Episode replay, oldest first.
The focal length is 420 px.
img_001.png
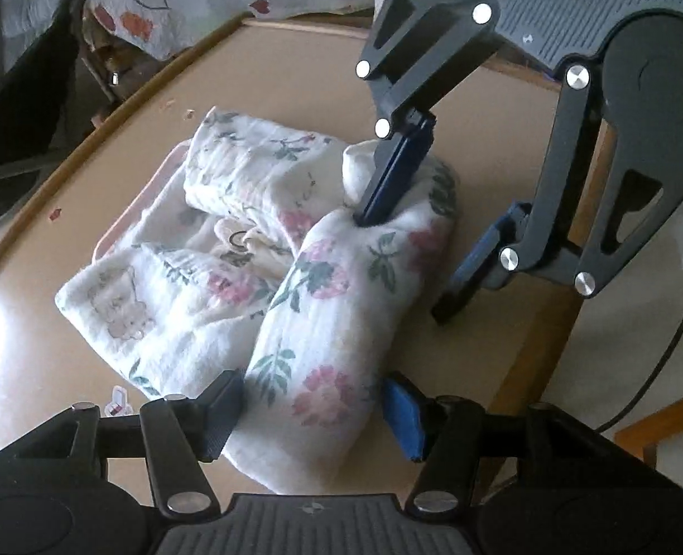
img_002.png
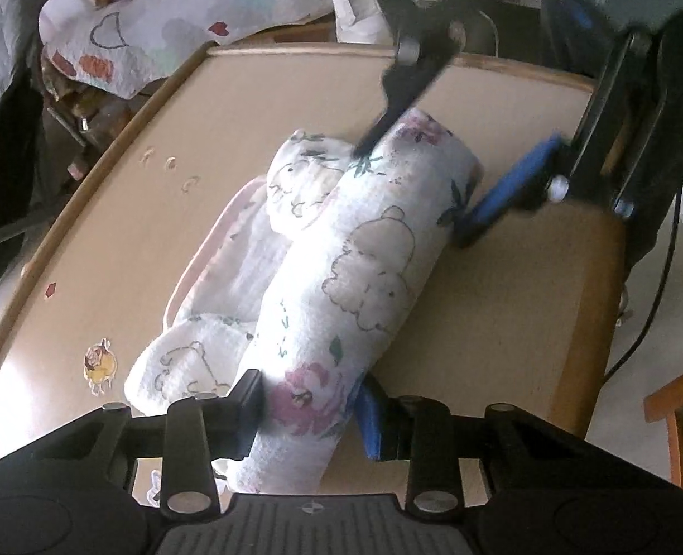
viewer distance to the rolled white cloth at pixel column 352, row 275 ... 15 centimeters
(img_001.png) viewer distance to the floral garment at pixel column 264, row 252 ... 22 centimeters
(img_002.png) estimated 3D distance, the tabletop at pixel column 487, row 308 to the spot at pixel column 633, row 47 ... 13 centimeters
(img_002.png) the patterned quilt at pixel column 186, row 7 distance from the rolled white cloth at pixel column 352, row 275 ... 88 centimeters
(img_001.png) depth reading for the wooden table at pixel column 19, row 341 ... 24 centimeters
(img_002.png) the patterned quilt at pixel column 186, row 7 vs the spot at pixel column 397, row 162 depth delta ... 56 centimeters
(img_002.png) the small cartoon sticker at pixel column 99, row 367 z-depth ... 23 centimeters
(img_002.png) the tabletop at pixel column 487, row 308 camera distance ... 18 centimeters
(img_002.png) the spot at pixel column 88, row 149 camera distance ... 109 centimeters
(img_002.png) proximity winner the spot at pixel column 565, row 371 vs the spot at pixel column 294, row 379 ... the spot at pixel column 294, row 379
